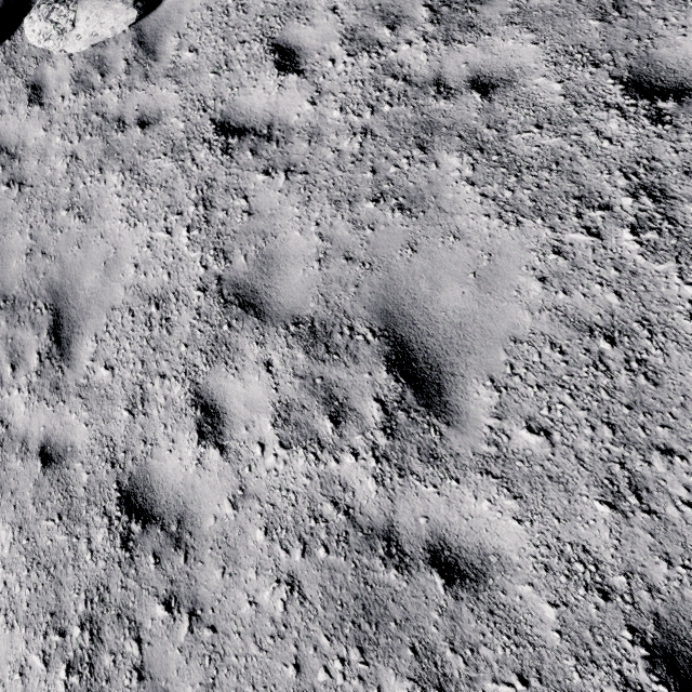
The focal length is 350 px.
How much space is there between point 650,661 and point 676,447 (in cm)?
125

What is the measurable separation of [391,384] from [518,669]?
6.40ft

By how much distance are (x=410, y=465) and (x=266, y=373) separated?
148 cm

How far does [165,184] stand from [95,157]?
1.42 meters

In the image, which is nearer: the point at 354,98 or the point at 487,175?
the point at 487,175

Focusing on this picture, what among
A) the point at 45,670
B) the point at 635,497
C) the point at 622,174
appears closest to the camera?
the point at 635,497

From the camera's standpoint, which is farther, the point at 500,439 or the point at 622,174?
the point at 622,174

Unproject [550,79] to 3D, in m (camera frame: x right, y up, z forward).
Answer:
(1.87, 2.43, 3.15)

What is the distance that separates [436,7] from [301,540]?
17.5 feet

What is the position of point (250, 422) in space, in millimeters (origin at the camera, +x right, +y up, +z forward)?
(-858, -683, 3102)

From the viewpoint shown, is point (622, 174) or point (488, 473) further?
point (622, 174)

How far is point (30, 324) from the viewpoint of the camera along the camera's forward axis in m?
4.25

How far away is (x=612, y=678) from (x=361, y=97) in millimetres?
5054

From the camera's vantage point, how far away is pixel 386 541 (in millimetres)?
2561

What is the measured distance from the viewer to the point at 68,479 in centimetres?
353

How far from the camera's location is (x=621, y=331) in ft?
8.17

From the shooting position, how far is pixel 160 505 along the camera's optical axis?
10.4 ft

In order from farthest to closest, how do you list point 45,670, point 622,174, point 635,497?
1. point 45,670
2. point 622,174
3. point 635,497

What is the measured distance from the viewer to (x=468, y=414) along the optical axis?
2.60m

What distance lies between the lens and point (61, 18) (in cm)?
501

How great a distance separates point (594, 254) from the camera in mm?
2678

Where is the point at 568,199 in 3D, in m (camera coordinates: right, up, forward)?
(1.83, 1.20, 2.84)

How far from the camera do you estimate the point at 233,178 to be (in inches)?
152
